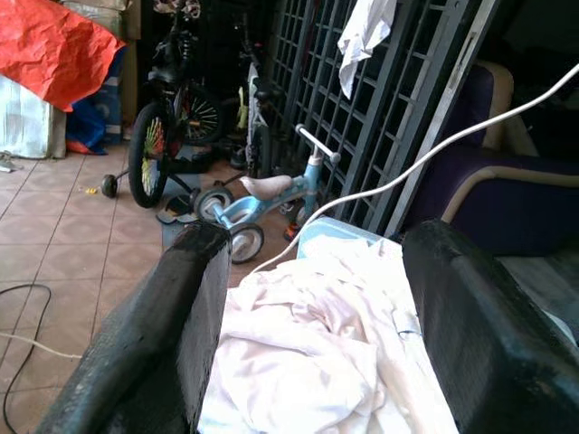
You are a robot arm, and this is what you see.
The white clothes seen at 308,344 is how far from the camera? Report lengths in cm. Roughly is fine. 29 centimetres.
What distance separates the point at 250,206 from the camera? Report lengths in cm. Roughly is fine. 143 centimetres.
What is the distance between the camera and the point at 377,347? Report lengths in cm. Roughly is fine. 33 centimetres.
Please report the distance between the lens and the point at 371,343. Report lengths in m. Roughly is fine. 0.34 metres.
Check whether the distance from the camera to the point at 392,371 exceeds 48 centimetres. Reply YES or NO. NO.
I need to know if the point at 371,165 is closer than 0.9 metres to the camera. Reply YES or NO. NO.
